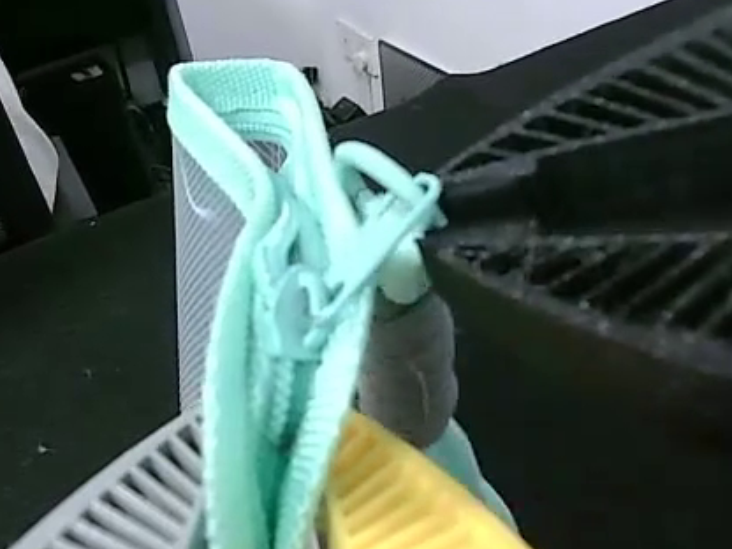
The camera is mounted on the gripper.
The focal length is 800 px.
**Which is farther out, point (285, 14) or point (58, 305)?**
Point (285, 14).

**How far from the camera would you say point (639, 166) is in m?**
About 0.108m.

**From this vantage point, how far off is point (145, 380) in m?**
About 0.385m.

**I want to know how far point (92, 412) is from the camera. In m, please.**
About 0.373m.

**Distance of point (284, 472) from the lens in m?**
About 0.103m.

**Guess how far point (643, 366) is from the lens. In m, please.**
About 0.088m.

